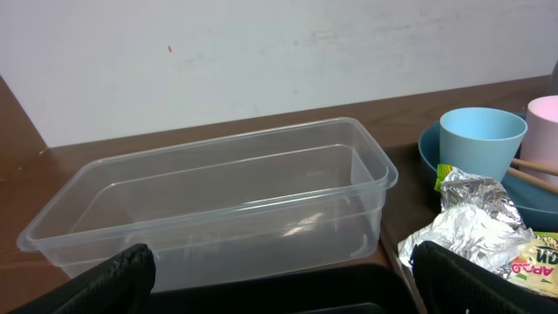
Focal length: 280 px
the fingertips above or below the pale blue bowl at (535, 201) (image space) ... below
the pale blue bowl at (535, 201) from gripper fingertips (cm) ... 34.3
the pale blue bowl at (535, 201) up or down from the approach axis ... down
